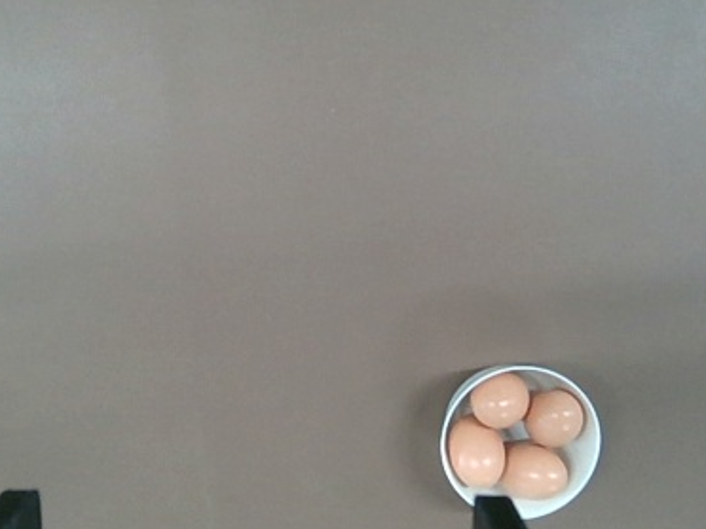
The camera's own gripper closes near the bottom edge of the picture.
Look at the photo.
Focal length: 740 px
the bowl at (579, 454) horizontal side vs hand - right
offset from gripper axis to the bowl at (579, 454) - right: 21.1 centimetres; down: 13.8 centimetres
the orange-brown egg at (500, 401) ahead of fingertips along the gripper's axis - 35.3 centimetres
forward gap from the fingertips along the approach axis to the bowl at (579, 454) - 36.0 centimetres
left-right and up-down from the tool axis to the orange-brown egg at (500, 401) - right: 14.9 centimetres; down: 9.5 centimetres
